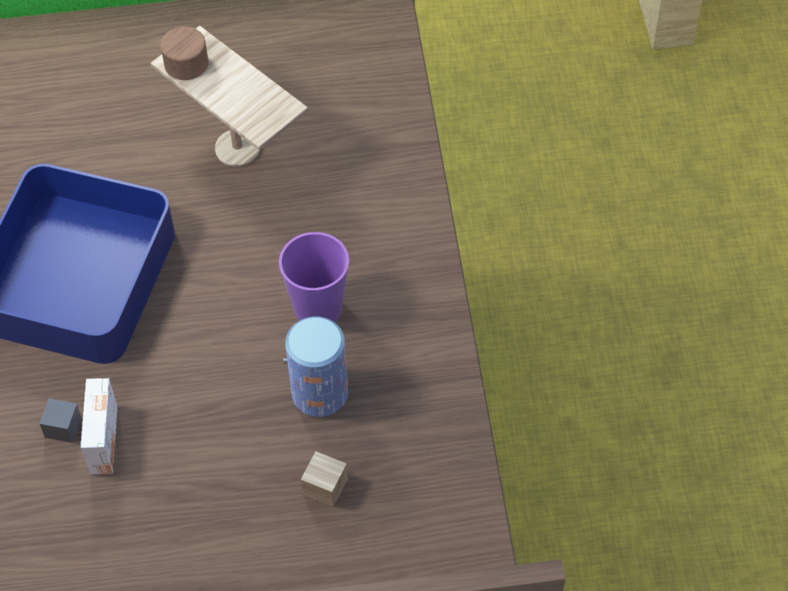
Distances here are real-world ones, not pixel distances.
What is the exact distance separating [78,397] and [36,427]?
5.9 cm

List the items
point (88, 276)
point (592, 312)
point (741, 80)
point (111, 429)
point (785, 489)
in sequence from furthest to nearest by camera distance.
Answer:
point (741, 80) → point (592, 312) → point (785, 489) → point (88, 276) → point (111, 429)

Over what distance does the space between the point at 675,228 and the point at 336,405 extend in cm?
127.2

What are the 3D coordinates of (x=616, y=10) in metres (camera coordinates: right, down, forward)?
(0.437, -0.559, 3.378)

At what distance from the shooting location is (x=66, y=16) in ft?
7.68

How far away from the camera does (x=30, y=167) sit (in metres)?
2.12

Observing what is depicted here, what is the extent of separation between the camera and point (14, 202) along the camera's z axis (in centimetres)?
210.0

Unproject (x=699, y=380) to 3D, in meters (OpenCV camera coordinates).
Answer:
(0.518, 0.144, 2.924)

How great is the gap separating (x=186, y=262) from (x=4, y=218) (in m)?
0.23

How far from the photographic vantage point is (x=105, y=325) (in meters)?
2.07

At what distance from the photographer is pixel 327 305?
2.02 m

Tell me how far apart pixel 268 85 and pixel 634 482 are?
1.06 m

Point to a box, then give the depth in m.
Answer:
[99,426], 1.922 m

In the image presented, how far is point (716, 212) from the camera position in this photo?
3.11m

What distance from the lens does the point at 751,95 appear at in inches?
128.29

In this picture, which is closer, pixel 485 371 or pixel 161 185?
pixel 161 185

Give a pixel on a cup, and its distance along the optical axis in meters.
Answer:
(315, 270), 2.064 meters

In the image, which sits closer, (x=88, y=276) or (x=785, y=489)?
(x=88, y=276)

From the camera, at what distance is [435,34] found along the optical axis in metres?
3.35
